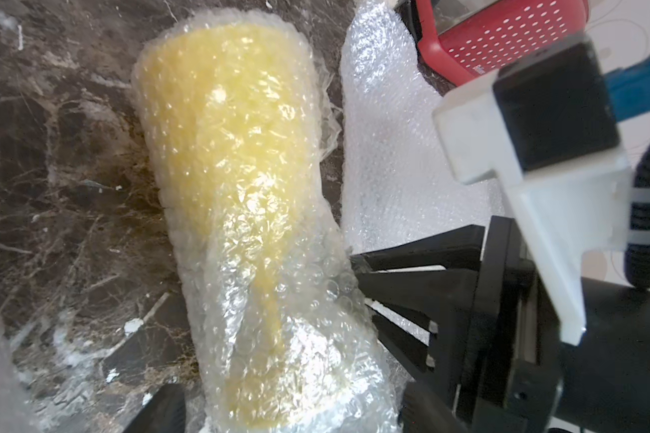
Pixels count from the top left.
* **measured fingertip distance to the bubble wrap tube near (301, 406):** 0.057 m
